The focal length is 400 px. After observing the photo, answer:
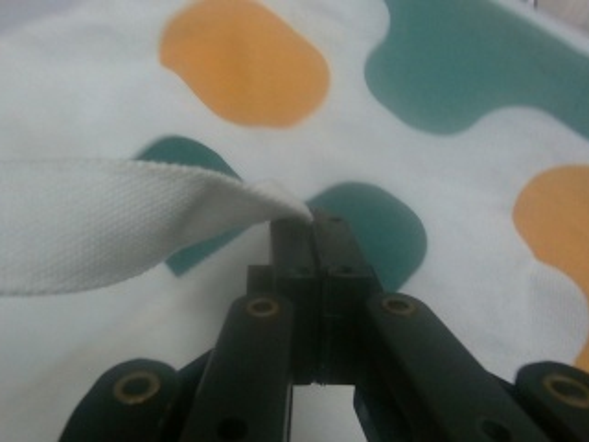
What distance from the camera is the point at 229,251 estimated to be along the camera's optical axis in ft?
0.46

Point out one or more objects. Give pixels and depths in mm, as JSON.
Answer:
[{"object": "tote bag", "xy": [433, 240], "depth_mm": 165}]

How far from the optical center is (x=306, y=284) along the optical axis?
8.0 cm

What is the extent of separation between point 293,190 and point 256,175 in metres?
0.02

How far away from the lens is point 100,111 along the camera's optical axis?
180mm

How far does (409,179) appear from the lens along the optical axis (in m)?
0.18

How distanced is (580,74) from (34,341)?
0.26m

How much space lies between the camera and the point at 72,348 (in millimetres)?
134

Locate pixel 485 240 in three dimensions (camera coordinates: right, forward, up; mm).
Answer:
(78, 169, -8)

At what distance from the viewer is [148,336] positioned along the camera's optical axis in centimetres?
12.8

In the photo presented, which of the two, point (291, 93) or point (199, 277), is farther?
point (291, 93)

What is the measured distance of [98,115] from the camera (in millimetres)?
178

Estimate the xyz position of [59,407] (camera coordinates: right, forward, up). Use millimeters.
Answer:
(-79, 128, -63)

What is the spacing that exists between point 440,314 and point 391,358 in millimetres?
96

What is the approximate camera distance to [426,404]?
5.1 centimetres

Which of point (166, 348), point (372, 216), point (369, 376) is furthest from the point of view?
point (372, 216)

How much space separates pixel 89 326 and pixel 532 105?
21.6 centimetres
